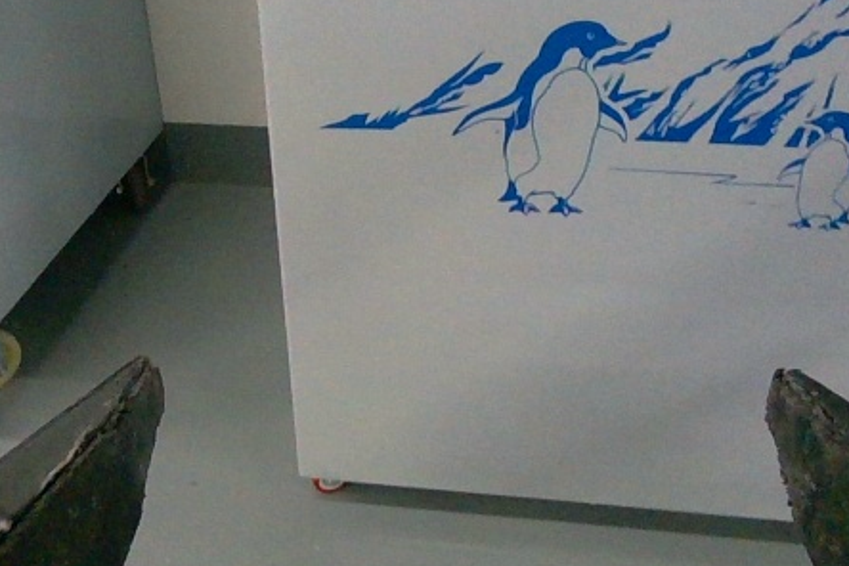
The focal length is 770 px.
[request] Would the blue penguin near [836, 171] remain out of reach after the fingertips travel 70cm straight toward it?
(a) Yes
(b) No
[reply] b
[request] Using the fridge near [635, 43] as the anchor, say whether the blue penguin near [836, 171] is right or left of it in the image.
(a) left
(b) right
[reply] b
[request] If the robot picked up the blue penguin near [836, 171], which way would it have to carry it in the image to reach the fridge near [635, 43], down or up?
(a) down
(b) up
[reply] b
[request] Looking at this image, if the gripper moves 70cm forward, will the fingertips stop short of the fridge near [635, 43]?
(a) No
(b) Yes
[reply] a
